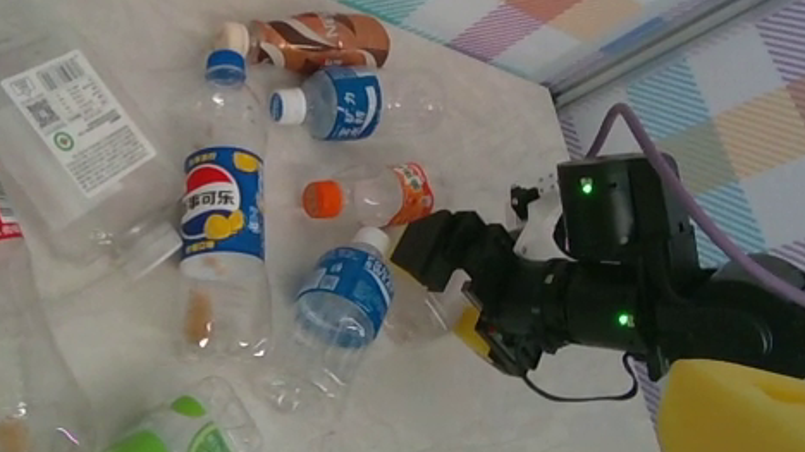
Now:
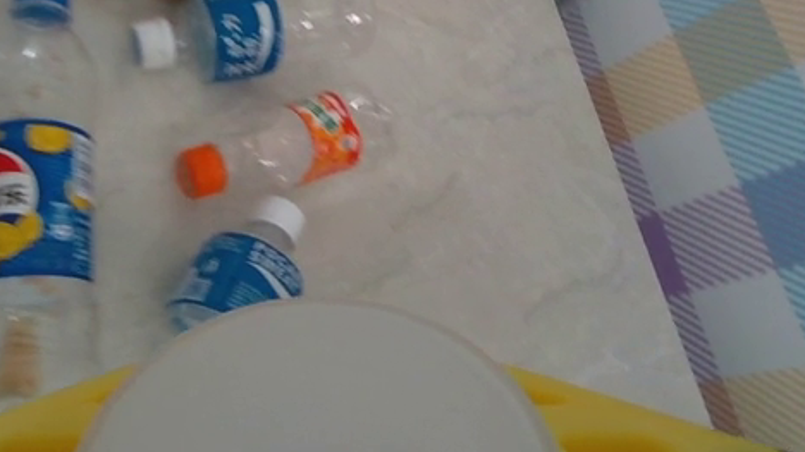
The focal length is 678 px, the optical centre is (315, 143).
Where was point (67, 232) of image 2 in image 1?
[257, 228]
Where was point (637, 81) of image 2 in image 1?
hidden
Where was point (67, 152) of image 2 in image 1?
[256, 173]
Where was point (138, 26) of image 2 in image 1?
[280, 92]
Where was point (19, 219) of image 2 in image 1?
[230, 213]
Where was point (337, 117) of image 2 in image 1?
[419, 180]
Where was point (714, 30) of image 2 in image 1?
[680, 147]
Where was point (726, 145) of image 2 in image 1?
hidden
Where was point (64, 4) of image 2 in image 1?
[243, 69]
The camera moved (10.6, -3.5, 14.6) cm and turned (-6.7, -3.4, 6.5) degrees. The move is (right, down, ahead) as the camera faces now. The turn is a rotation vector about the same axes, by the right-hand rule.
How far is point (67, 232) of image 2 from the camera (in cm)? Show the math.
Match in image 1: (257, 228)
Lens distortion: small
Without the rotation = (257, 228) rotated by (6.7, 3.4, -6.5) degrees = (303, 152)
Disparity in x = 303 − 67 = 236 px
Pixels from centre = 303 − 315 = -12 px
Depth = (focal length × move right − pixels from centre × move ahead) / disparity = (678 × 10.6 − (-12) × 14.6) / 236 = (7186.8 − (-175.2)) / 236 = 7362 / 236 = 31.2 cm
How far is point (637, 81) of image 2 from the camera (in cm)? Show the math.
Match in image 1: hidden, so can't triangulate
Depth ≈ 75.7 cm
